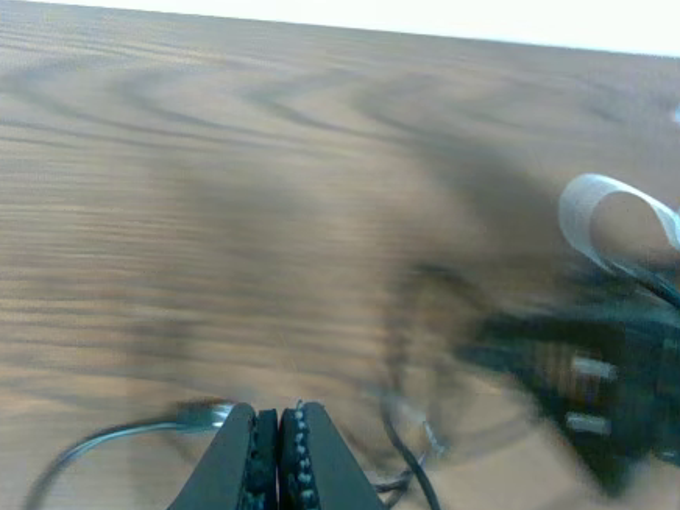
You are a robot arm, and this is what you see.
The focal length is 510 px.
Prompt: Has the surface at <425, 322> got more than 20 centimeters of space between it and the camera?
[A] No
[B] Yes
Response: [B]

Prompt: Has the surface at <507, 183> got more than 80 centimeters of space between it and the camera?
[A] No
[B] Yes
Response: [A]

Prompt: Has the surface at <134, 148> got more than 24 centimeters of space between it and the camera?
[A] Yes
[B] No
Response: [A]

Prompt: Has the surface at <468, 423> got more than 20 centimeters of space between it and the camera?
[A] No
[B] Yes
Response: [B]

